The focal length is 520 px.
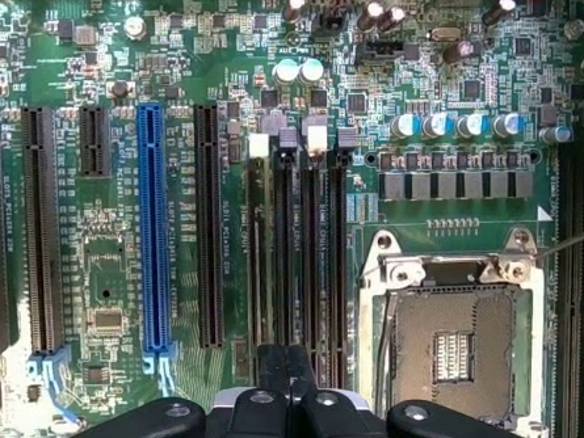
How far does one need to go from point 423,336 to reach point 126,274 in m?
0.12

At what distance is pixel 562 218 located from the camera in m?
0.22

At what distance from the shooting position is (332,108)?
201 mm

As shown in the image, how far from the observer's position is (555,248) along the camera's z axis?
0.652ft

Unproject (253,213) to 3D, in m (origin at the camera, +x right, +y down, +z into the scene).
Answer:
(-0.015, -0.002, 0.197)

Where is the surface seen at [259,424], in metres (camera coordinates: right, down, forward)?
(-0.006, 0.040, 0.100)

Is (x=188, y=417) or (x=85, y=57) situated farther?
(x=85, y=57)

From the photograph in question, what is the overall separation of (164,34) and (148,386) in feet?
0.44

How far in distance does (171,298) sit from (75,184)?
0.06 m

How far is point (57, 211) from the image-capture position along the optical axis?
0.19 metres

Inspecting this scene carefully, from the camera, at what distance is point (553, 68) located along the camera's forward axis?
0.703 feet

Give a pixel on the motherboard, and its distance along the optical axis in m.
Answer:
(85, 54), 0.185 m

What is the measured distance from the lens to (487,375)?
216 millimetres

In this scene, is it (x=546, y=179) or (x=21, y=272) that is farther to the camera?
(x=546, y=179)

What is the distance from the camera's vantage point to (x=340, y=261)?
20.2cm

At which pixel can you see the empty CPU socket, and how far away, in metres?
(452, 349), 0.213 metres

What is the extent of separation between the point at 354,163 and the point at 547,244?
86 millimetres

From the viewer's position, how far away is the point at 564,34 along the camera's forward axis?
0.702 ft

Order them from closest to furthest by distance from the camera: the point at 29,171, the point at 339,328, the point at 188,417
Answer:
the point at 188,417 < the point at 29,171 < the point at 339,328
